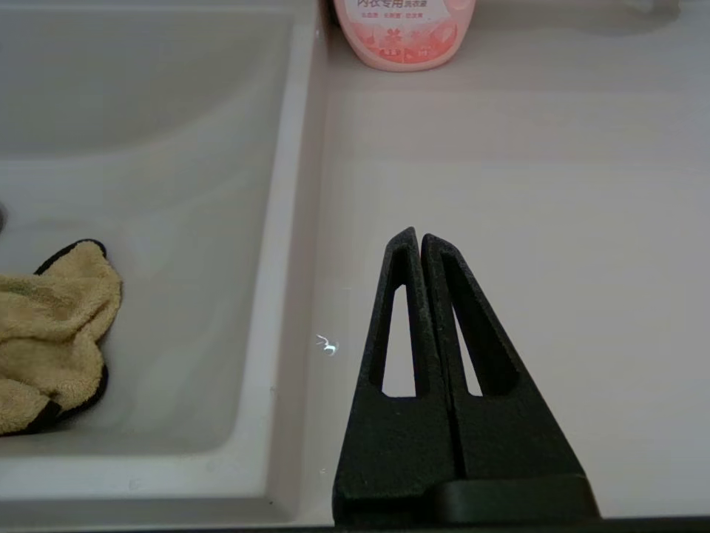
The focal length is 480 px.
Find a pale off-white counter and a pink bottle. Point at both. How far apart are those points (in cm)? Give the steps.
Pale off-white counter: at (578, 222), depth ≈ 32.0 cm
Pink bottle: at (405, 29), depth ≈ 36.2 cm
Offset in the image plane ≈ 19.0 cm
Depth offset = 36.2 − 32.0 = 4.2 cm
Distance = √(offset in the image plane² + depth offset²) = √(19.0² + 4.2²) = 19.5 cm
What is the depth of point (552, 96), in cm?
38.1
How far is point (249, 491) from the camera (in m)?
0.177
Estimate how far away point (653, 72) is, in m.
0.396
